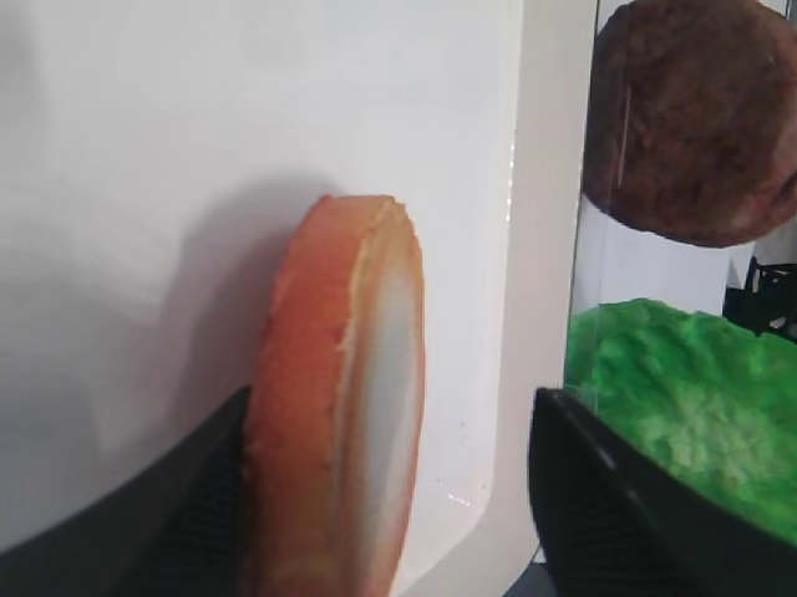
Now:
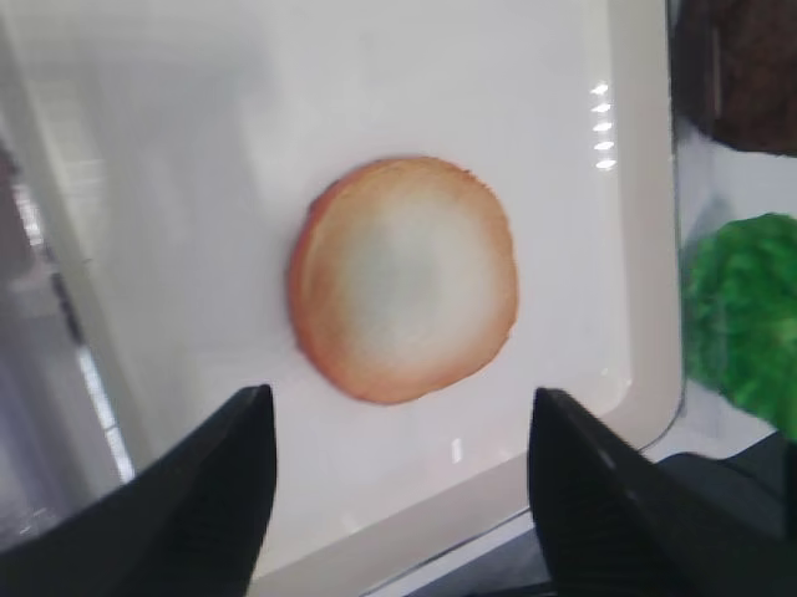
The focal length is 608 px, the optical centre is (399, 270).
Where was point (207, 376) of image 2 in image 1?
out of view
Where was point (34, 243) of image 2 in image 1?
out of view
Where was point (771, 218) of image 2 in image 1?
[643, 304]
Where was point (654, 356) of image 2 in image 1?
[523, 459]
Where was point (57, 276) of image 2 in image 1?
out of view
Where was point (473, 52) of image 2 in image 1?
[387, 44]
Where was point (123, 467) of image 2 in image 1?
out of view
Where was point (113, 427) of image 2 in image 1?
out of view
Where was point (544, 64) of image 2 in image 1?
[459, 85]
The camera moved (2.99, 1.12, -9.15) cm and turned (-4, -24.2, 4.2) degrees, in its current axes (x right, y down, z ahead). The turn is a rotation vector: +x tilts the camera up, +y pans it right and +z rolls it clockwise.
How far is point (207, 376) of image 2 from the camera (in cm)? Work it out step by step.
Same point in image 1: out of view, so can't triangulate
Depth ≈ 21.6 cm
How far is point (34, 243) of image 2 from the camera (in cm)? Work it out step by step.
Same point in image 1: out of view, so can't triangulate
Depth ≈ 18.4 cm
